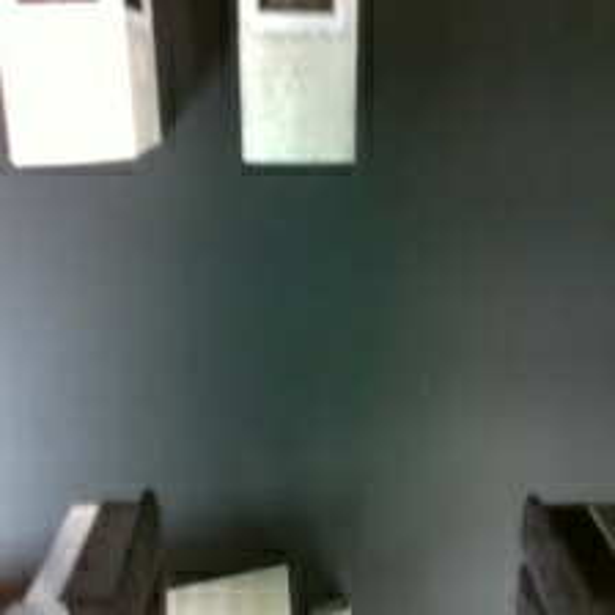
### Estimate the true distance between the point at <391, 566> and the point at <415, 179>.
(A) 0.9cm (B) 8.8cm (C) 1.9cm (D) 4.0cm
B

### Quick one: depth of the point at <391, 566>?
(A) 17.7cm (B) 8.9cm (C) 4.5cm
A

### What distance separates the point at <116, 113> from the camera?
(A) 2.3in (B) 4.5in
B

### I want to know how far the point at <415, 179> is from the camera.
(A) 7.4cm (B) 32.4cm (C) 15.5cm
C

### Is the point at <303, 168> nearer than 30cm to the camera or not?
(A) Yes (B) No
A

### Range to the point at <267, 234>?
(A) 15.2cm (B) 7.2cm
A

